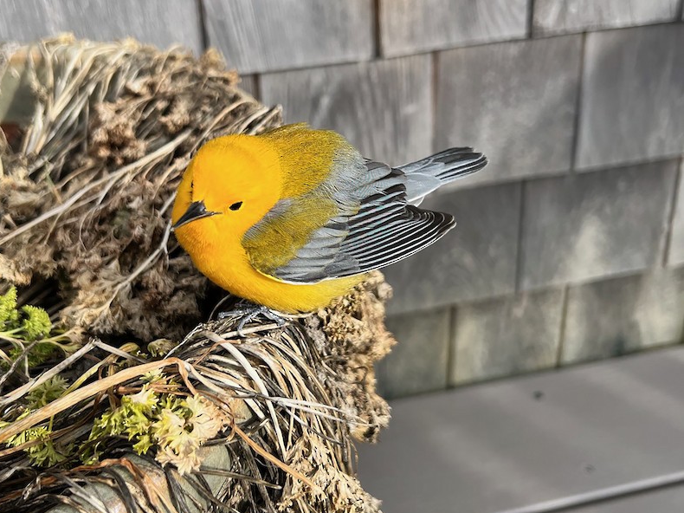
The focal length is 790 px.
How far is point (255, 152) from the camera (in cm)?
27.8
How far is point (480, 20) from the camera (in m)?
0.430
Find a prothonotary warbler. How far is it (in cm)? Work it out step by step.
Pixel: (304, 213)
Edge pixels: (173, 226), (485, 164)
Apparent span = √((485 − 173)² + (226 − 164)²) = 318 px
True span ≈ 11.5 cm
Distance from the camera = focal length × true span ÷ apparent span = 790 × 11.5 ÷ 318 = 28.6 cm
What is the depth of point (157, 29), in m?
0.400
